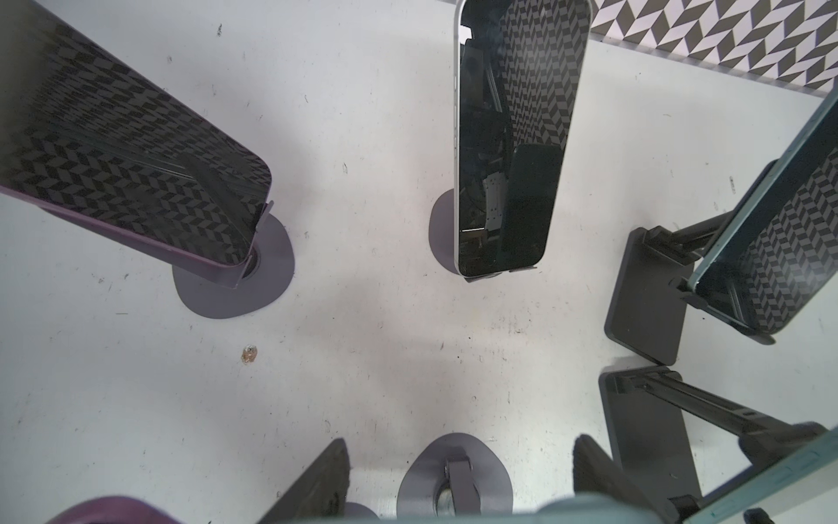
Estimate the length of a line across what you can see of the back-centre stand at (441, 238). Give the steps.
Physical size ≈ 6.7 cm
Edge pixels: (440, 195), (443, 267)
Apparent size = √((443 − 440)² + (267 − 195)²) = 72 px
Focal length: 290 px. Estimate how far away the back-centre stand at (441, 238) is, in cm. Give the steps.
Distance = focal length × physical size ÷ apparent size = 290 × 6.7 ÷ 72 = 27.0 cm
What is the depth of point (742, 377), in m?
0.290
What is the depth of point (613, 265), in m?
0.296
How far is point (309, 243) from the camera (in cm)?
24.9
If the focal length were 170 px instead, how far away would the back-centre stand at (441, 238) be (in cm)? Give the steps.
Distance = focal length × physical size ÷ apparent size = 170 × 6.7 ÷ 72 = 15.8 cm
